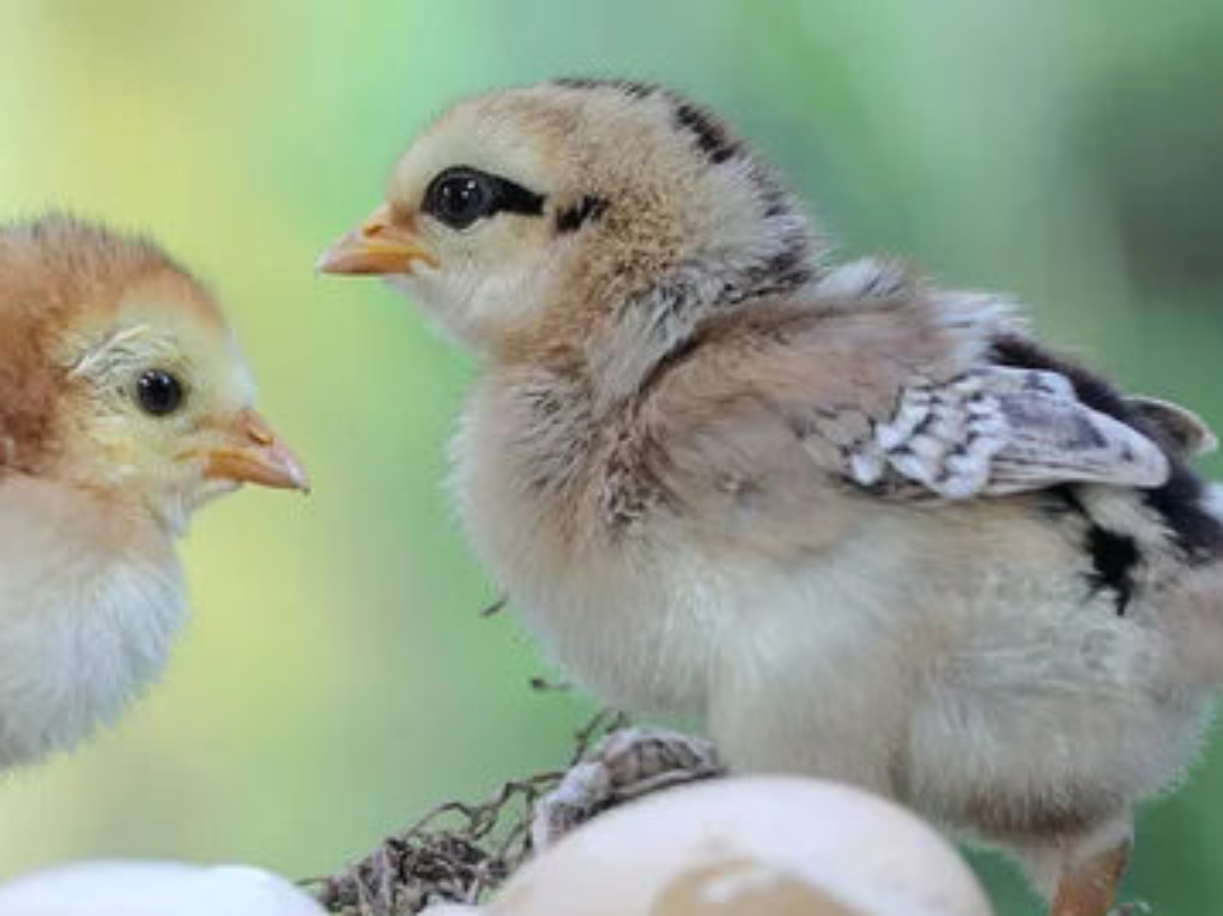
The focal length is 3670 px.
Q1. What is the real-world size of the yellow chick seen at column 818, row 490 at its longest? Report lengths in m.
A1. ~0.097 metres

Q2. Let's figure out how wide the yellow chick seen at column 818, row 490 is. Report lengths in m.
A2. ~0.051 metres

Q3. Give me the depth of the yellow chick seen at column 818, row 490. Report lengths in m.
A3. ~0.352 metres

